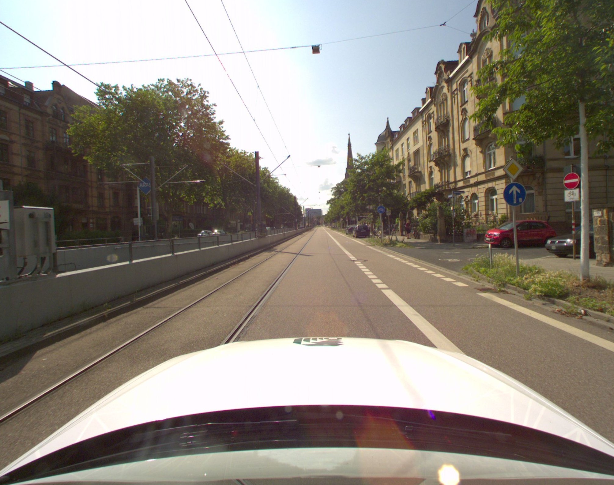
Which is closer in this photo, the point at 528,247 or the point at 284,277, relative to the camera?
the point at 284,277

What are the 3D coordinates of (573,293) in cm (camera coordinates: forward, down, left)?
(548, 93, -496)

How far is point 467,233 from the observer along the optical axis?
67.0 ft

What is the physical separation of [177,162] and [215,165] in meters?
7.66

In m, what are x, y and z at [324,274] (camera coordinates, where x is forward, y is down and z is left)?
(9.47, 0.99, -0.57)

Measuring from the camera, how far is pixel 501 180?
2256 centimetres

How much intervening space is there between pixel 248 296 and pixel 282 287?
1.08m

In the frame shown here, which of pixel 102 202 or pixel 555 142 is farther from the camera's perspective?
pixel 102 202

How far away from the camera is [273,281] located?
27.5 feet

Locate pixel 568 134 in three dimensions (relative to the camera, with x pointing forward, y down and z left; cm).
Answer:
(568, -211, -520)

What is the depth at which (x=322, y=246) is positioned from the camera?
23.1 meters

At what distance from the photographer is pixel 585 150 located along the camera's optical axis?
556 centimetres

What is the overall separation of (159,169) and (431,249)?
29001 mm

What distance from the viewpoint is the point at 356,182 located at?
83.3 feet

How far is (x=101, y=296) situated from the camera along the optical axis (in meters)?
5.93

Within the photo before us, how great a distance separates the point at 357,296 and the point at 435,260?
7136 mm

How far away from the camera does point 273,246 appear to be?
23.4 metres

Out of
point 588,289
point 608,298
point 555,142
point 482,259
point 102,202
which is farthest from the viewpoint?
point 102,202

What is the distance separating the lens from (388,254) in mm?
15109

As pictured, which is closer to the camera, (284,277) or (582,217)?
(582,217)

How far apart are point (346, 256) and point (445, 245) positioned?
8452mm

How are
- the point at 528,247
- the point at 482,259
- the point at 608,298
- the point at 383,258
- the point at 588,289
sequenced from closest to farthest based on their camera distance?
the point at 608,298 → the point at 588,289 → the point at 482,259 → the point at 383,258 → the point at 528,247

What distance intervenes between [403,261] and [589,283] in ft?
22.2
